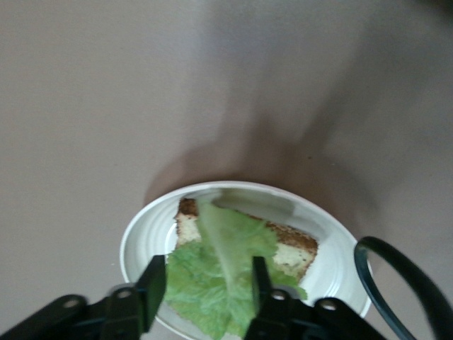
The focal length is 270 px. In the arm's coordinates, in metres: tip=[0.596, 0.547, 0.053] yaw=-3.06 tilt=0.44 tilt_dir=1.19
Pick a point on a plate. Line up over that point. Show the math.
Plate: at (150, 234)
Where the gripper would land: (218, 245)
Error right in the image ≈ -0.061 m
Error up in the image ≈ -0.018 m, after correcting for the viewing angle (in raw pixels, the point is above the landing spot)
Image right, in the arm's axes = (cos(yaw), sin(yaw)) = (cos(-3.06), sin(-3.06)) = (-0.997, -0.082)
Image up, in the arm's axes = (-sin(yaw), cos(yaw)) = (0.082, -0.997)
Move = error right × image right + error up × image up = -0.061 × (-0.997, -0.082) + (-0.018) × (0.082, -0.997) = (0.059, 0.023) m
New position = tip + move = (0.596, 0.547) + (0.059, 0.023) = (0.655, 0.570) m
Length of the move = √(0.059² + 0.023²) = 0.063 m
Lined up to begin with (within 0.02 m)? 0.063 ≥ 0.02, so no
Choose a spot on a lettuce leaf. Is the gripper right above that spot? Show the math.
Lettuce leaf: at (209, 270)
Where the gripper would land: (218, 245)
Error right in the image ≈ -0.005 m
Error up in the image ≈ -0.020 m
Image right, in the arm's axes = (cos(yaw), sin(yaw)) = (cos(-3.06), sin(-3.06)) = (-0.997, -0.082)
Image up, in the arm's axes = (-sin(yaw), cos(yaw)) = (0.082, -0.997)
Move = error right × image right + error up × image up = -0.005 × (-0.997, -0.082) + (-0.020) × (0.082, -0.997) = (0.003, 0.020) m
New position = tip + move = (0.596, 0.547) + (0.003, 0.020) = (0.599, 0.567) m
Length of the move = √(0.003² + 0.020²) = 0.02022 m
Lined up (within 0.02 m)? 0.02022 ≥ 0.02, so no
